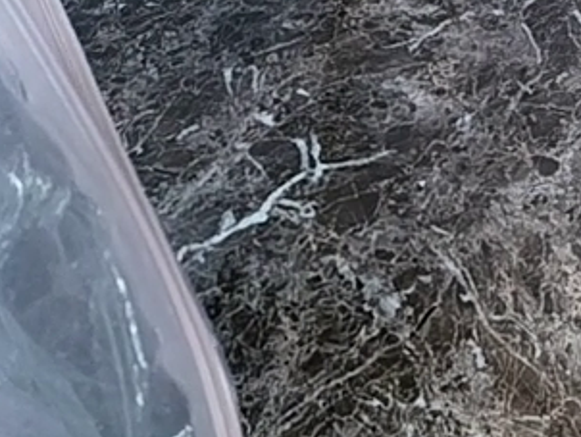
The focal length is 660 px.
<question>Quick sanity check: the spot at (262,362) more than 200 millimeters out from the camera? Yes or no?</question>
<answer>yes</answer>
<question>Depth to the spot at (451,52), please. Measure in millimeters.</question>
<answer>Close to 423 millimeters.</answer>
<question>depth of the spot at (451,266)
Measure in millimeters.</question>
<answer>Close to 334 millimeters.</answer>
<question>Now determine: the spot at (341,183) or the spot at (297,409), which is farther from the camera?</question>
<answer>The spot at (341,183) lies farther out.</answer>
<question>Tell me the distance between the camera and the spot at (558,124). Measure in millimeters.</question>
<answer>It's about 388 millimeters away.</answer>
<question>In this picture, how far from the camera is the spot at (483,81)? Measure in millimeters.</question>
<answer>The camera is 409 millimeters from the spot at (483,81).</answer>
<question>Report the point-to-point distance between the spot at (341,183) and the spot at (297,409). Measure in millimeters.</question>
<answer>About 129 millimeters, straight-line.</answer>
